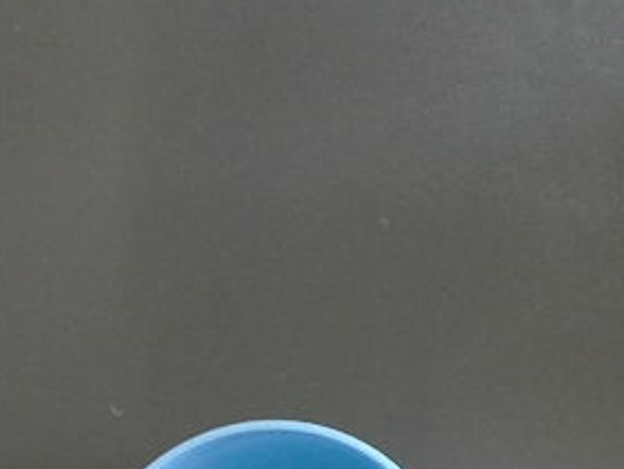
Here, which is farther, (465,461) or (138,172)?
(138,172)

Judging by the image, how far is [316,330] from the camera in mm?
296

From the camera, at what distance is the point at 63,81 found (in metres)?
0.32

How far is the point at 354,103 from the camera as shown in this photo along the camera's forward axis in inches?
12.02

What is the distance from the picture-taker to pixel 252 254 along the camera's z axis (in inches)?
11.88

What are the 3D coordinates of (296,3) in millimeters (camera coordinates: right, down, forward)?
(-4, -69, 312)

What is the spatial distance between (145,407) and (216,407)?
20 mm

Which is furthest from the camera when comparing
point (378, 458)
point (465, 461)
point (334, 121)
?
point (334, 121)

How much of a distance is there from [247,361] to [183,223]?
0.04 m

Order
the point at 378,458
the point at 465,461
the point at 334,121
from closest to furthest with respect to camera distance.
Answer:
the point at 378,458 < the point at 465,461 < the point at 334,121

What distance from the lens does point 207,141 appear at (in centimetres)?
30.9

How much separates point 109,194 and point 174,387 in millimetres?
59

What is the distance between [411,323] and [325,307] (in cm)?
2.5

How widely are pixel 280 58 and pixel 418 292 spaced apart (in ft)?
0.27

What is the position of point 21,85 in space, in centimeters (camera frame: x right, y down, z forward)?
(-8.4, -4.4, 31.8)

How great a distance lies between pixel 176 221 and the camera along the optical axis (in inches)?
12.05

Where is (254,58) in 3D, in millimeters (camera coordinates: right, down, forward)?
(-17, -52, 311)

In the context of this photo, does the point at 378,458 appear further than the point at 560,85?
No

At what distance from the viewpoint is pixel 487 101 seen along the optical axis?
30.0 cm

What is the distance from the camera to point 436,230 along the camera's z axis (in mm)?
296

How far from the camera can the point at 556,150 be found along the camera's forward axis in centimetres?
29.6

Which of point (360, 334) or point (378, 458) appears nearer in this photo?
point (378, 458)

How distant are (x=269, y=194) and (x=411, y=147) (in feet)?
0.14
